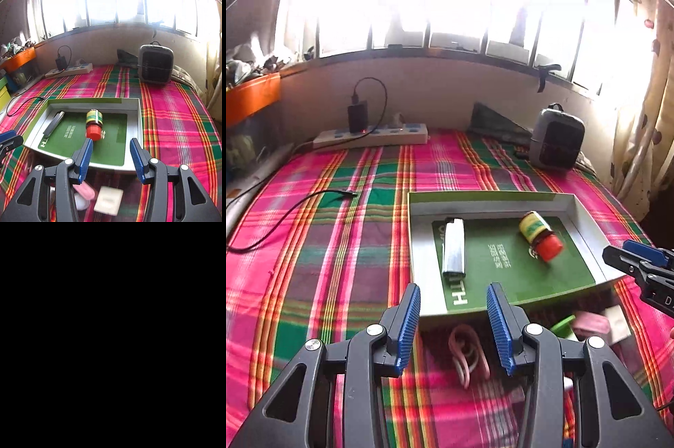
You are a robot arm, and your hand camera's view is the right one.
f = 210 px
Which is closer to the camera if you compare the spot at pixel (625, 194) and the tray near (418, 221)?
the tray near (418, 221)

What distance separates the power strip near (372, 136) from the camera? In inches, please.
roughly 15.6 in

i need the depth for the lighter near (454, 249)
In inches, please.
roughly 8.3 in

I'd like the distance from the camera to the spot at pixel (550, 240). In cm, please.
roughly 21.8 cm

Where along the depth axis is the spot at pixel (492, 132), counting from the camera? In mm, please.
roughly 510 mm

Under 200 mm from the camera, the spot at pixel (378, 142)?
no

